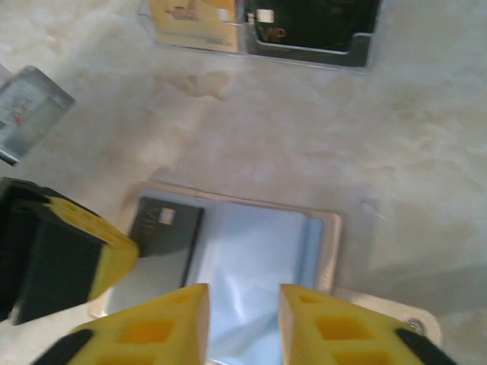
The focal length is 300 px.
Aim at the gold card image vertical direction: Up.
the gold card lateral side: Left.
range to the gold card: 24.4 cm.
